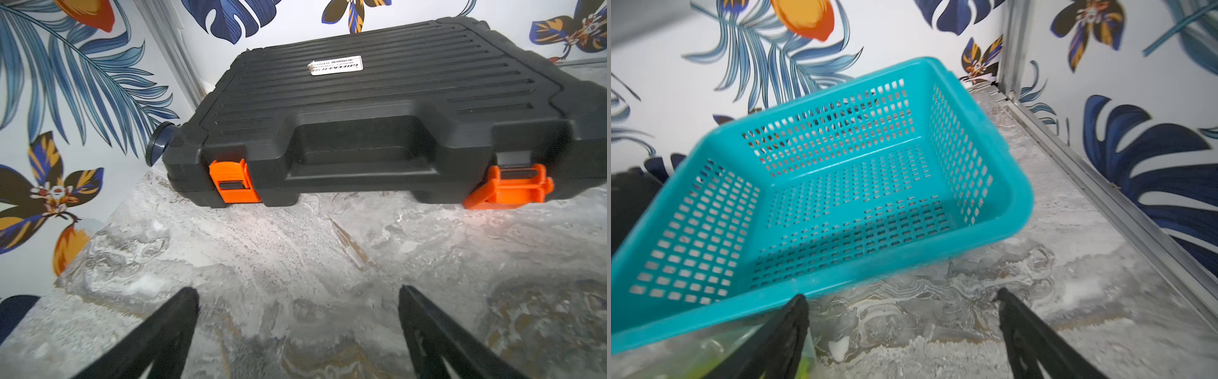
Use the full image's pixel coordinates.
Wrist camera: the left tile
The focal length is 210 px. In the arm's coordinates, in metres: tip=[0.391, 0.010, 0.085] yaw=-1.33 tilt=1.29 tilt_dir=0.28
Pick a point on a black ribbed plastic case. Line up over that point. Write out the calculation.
Black ribbed plastic case: pixel (378, 107)
Where the gripper would land: (314, 341)
Error right in the image ≈ 0.071 m
Error up in the image ≈ 0.140 m
Image right, in the arm's axes = (cos(yaw), sin(yaw)) = (cos(-1.33), sin(-1.33)) = (0.238, -0.971)
Image up, in the arm's axes = (-sin(yaw), cos(yaw)) = (0.971, 0.238)
Move = error right * image right + error up * image up = 0.071 * (0.238, -0.971) + 0.140 * (0.971, 0.238) = (0.153, -0.036) m
Goal = tip + move = (0.391, 0.010) + (0.153, -0.036) = (0.544, -0.026) m
Length of the move = sqrt(0.153^2 + (-0.036)^2) = 0.157 m
Lined up already (within 0.02 m)? 0.157 >= 0.02, so no
